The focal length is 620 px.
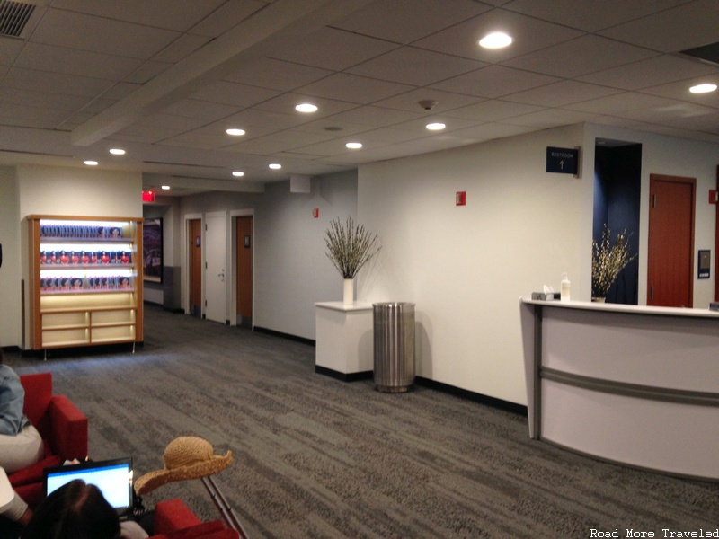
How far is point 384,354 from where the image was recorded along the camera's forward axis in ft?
20.7

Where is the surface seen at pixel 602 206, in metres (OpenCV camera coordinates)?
(2.33, -0.61, 5.92)

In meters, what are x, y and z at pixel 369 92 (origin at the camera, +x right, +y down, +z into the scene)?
(0.07, -1.16, 4.05)

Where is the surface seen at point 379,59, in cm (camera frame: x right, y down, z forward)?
(11, -114, 337)

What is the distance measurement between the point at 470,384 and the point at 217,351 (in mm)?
4024

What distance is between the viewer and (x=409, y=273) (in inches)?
269

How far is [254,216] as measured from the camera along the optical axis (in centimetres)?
1072

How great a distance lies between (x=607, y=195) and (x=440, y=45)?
3.43 metres

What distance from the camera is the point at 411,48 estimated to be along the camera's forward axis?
10.4ft

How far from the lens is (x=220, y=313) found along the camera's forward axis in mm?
11672

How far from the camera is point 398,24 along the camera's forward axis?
9.34 ft

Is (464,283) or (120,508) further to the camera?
(464,283)

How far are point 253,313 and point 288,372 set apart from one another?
142 inches

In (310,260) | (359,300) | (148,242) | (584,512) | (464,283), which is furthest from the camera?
(148,242)

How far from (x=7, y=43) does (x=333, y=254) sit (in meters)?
4.94

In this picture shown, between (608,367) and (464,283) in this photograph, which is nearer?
(608,367)

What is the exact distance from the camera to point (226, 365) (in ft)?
25.2

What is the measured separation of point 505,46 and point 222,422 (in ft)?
12.2

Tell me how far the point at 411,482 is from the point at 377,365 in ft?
8.04

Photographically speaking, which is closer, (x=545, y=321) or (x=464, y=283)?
(x=545, y=321)

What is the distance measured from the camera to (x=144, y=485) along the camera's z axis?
1846 millimetres

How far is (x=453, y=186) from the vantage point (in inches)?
245

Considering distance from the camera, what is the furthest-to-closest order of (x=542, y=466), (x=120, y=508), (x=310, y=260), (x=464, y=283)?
(x=310, y=260)
(x=464, y=283)
(x=542, y=466)
(x=120, y=508)
